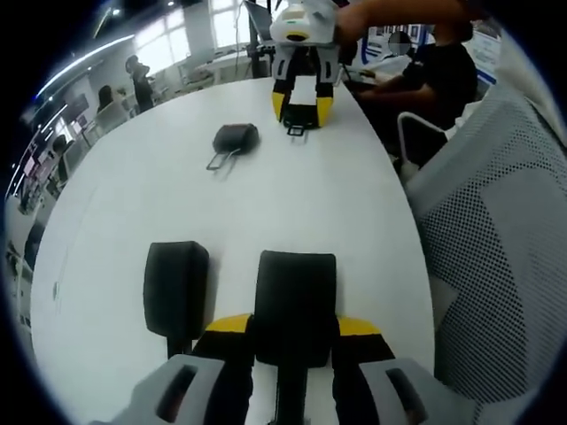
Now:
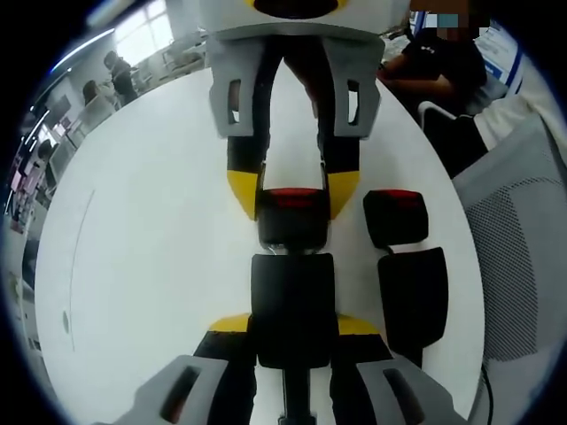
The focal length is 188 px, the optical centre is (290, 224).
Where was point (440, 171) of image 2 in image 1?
[388, 180]
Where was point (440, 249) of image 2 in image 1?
[332, 257]
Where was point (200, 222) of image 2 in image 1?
[149, 217]
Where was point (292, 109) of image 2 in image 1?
hidden
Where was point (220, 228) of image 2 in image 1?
[159, 223]
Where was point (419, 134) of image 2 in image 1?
[374, 145]
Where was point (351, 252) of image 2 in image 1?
[242, 252]
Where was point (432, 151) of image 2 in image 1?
[385, 161]
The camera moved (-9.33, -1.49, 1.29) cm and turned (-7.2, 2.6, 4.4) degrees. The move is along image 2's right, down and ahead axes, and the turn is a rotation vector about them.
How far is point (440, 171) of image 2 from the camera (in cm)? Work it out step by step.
Same point in image 1: (388, 180)
Lens distortion: too large to triangulate
Depth ~ 17.9 cm
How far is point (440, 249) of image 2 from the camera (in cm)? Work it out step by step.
Same point in image 1: (332, 257)
Lens distortion: too large to triangulate
Depth ~ 11.0 cm
